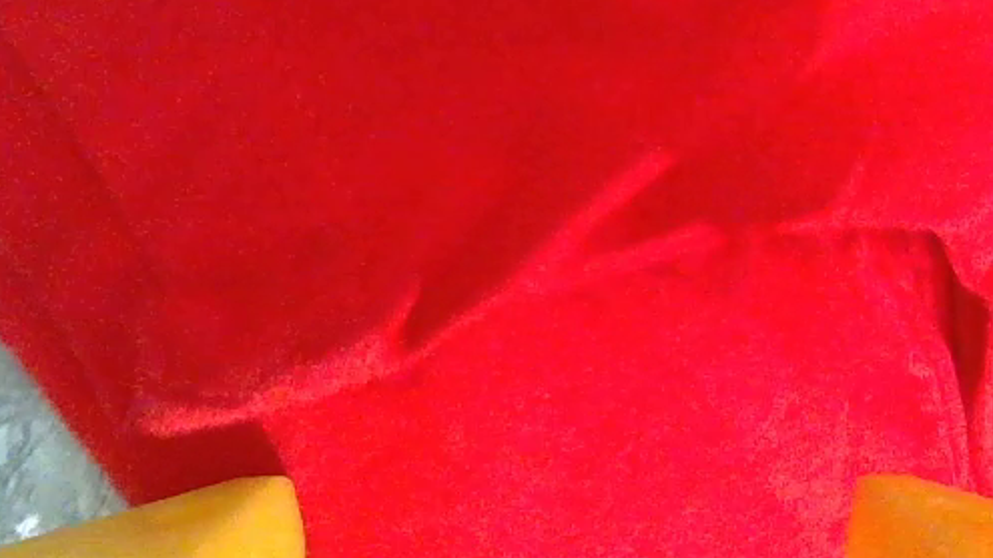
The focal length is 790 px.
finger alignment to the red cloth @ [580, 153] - 1 mm right and 38 mm up.
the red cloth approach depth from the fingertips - 21 mm.
